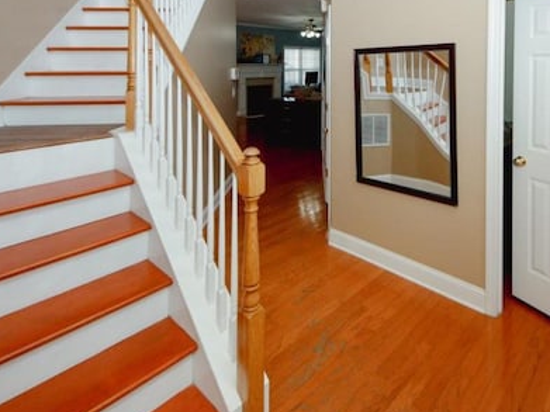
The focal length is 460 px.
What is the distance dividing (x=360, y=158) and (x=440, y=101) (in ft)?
2.78

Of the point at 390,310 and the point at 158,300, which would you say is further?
the point at 390,310

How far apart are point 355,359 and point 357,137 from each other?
1.88 meters

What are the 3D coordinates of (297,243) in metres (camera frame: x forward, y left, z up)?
(4.14, -0.21, -0.34)

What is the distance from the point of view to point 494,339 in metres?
2.46

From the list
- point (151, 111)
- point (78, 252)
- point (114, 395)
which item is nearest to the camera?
point (114, 395)

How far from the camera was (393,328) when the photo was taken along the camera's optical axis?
2.65 m

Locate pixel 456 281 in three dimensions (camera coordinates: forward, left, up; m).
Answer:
(2.93, -1.21, -0.50)

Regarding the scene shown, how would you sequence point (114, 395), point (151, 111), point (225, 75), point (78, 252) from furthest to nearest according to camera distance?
point (225, 75) > point (151, 111) > point (78, 252) > point (114, 395)

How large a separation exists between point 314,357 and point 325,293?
0.80 m

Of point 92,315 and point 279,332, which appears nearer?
point 92,315

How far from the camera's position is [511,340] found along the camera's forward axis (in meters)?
2.44

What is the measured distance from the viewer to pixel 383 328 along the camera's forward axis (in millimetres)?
2653

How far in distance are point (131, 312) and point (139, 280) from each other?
0.50 feet

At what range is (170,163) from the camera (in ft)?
7.26

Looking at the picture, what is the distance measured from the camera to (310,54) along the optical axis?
14.1 metres

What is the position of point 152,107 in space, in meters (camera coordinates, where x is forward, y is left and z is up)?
(2.37, 0.60, 0.49)

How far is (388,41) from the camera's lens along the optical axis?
10.8ft

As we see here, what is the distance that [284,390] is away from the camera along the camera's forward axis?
7.03 feet

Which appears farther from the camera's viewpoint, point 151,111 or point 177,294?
point 151,111

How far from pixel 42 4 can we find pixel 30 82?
0.70 meters

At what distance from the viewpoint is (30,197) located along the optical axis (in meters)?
2.11

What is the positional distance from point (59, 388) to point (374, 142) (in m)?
2.71
